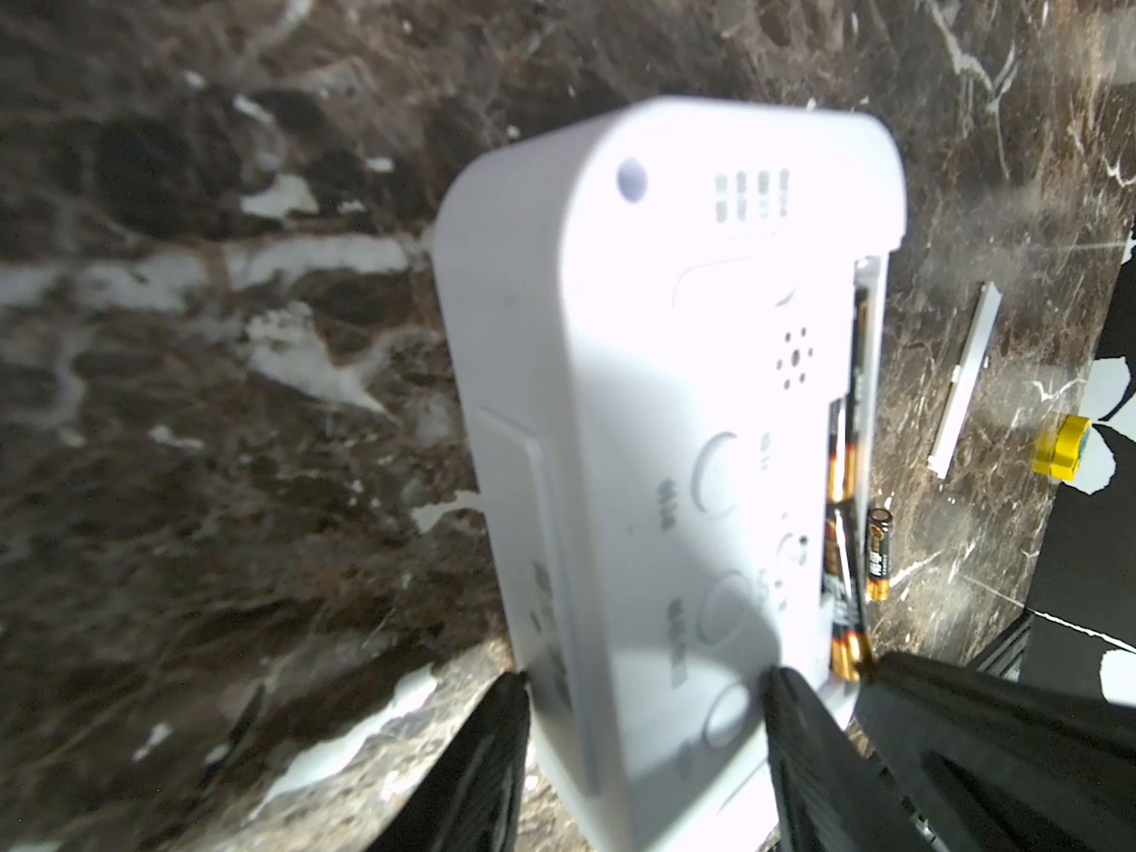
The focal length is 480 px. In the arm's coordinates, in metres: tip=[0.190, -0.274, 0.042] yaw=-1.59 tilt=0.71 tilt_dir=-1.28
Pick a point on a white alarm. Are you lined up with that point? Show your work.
White alarm: pixel (652, 249)
Going straight down, the gripper lands at: (637, 690)
Error right in the picture ≈ -0.011 m, after correcting for the viewing angle (in raw pixels, the point is right of the landing spot)
Error up in the picture ≈ 0.077 m
Picture right, in the arm's axes = (cos(yaw), sin(yaw)) = (cos(-1.59), sin(-1.59)) = (-0.019, -1.000)
Picture up, in the arm's axes = (-sin(yaw), cos(yaw)) = (1.000, -0.019)
Move = error right · picture right + error up · picture up = -0.011 · (-0.019, -1.000) + 0.077 · (1.000, -0.019) = (0.077, 0.010) m
Target = tip + move = (0.190, -0.274) + (0.077, 0.010) = (0.267, -0.264) m
Length of the move = √(0.077² + 0.010²) = 0.078 m
Lined up (within 0.02 m)? 0.078 ≥ 0.02, so no
